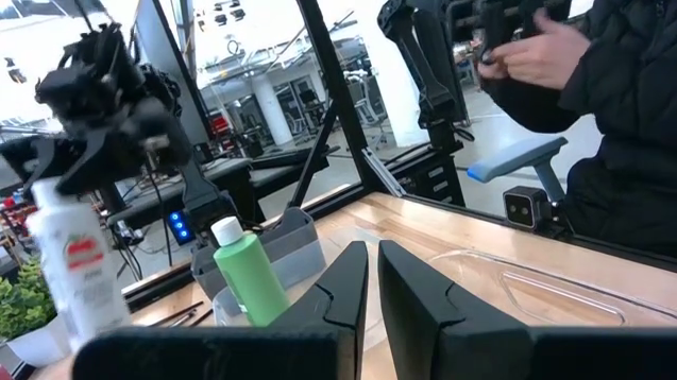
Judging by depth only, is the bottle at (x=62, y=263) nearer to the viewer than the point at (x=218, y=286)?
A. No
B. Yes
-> B. Yes
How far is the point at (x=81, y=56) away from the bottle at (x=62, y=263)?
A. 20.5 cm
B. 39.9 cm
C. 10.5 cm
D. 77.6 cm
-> A. 20.5 cm
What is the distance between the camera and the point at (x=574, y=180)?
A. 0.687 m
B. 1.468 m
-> A. 0.687 m
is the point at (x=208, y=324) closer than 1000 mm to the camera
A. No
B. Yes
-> B. Yes
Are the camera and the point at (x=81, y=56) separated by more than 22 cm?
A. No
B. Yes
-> B. Yes
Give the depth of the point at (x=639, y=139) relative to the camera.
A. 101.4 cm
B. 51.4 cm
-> B. 51.4 cm
